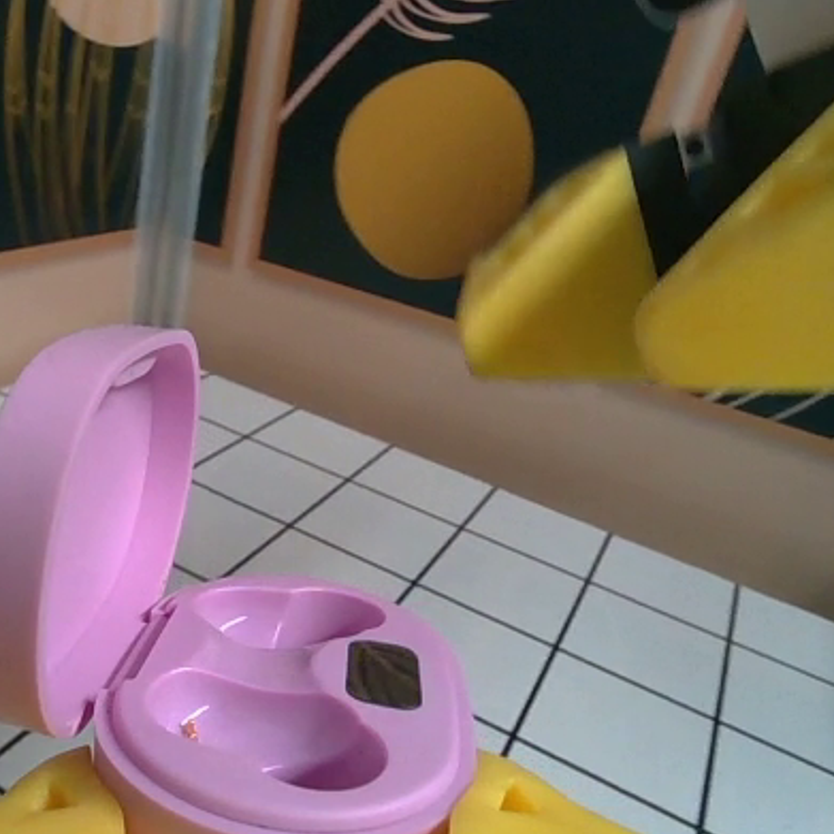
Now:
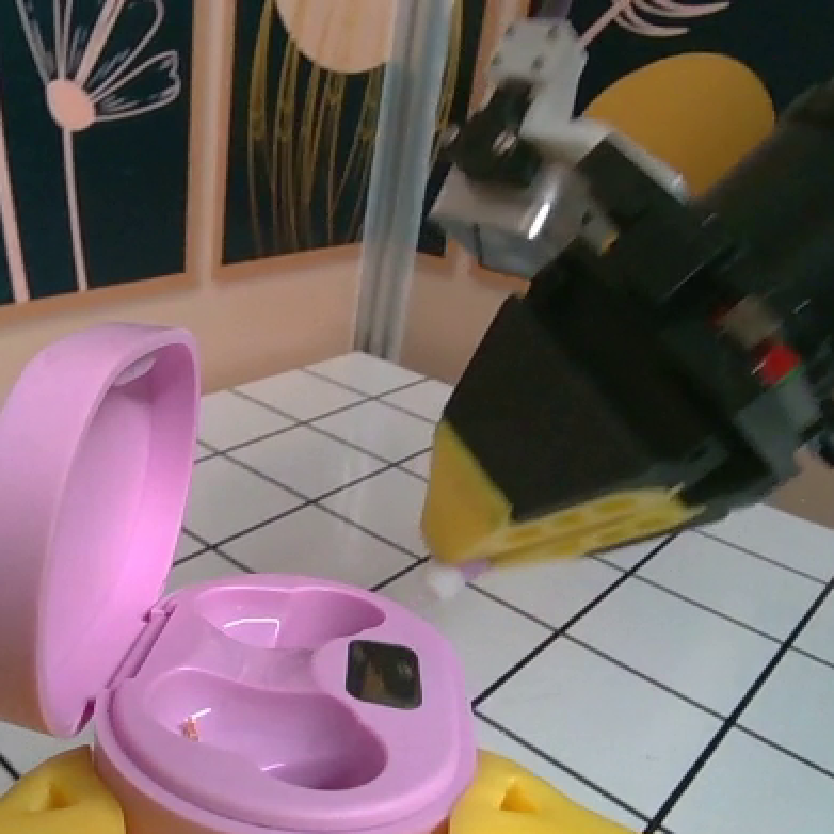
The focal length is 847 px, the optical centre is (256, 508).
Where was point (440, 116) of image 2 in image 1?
[214, 99]
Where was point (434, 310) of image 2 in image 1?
[213, 301]
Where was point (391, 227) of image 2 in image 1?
[166, 214]
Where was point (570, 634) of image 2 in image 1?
hidden
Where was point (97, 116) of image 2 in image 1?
out of view
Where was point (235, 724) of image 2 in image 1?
moved
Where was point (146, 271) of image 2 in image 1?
out of view
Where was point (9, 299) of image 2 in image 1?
out of view
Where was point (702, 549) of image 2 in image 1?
[479, 551]
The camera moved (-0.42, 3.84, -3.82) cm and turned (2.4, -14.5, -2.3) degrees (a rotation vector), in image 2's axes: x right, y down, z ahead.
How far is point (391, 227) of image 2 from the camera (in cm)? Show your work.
Same point in image 1: (166, 214)
Lens distortion: small
With the camera's turn undone = (166, 214) rotated by (-2.4, 14.5, 2.3) degrees = (393, 252)
Disparity in y = 252 − 227 = 25 px
Pixels from centre = 252 − 508 = -256 px
Depth = (focal length × move down − pixels from centre × move ahead) ÷ disparity = (847 × 3.84 − (-256) × (-3.82)) ÷ 25 = (3252.48 − 977.92) ÷ 25 = 2274.56 ÷ 25 = 91.0 cm
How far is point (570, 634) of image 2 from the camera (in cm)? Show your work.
Same point in image 1: hidden, so can't triangulate
Depth by eye ≈ 50.4 cm
